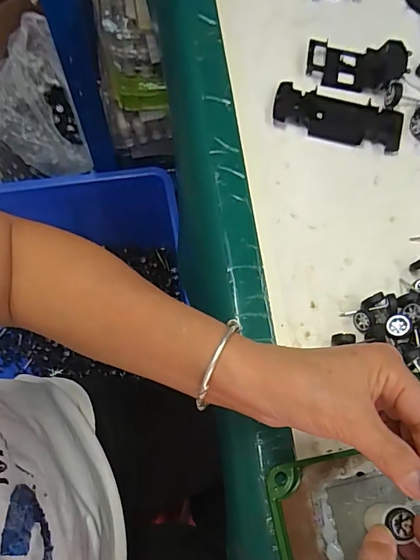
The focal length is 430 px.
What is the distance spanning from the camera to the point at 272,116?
0.470 meters

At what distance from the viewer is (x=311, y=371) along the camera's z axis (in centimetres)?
23.2

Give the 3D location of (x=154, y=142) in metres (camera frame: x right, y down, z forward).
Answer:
(-0.111, -0.251, 1.031)

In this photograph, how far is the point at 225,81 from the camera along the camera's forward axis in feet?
1.624

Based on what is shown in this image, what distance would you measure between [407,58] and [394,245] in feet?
0.623

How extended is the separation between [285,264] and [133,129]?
67.9 cm

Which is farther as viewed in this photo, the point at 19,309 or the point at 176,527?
the point at 176,527

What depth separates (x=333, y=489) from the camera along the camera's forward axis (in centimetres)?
27.4

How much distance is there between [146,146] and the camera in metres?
1.039

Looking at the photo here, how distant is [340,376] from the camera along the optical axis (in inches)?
8.88

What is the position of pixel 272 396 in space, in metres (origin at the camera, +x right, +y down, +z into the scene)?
(0.036, 0.070, 0.233)

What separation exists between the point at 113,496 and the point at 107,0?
792mm

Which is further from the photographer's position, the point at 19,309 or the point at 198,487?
the point at 198,487

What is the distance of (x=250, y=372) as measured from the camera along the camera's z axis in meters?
0.244

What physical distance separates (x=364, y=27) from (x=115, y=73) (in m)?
0.497

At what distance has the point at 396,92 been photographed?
482mm

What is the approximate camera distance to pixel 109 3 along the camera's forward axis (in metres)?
0.870

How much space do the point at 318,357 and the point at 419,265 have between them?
0.670 ft

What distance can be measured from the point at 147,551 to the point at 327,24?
63.5 cm

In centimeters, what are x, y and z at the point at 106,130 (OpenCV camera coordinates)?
(-20.4, -26.4, 100.9)
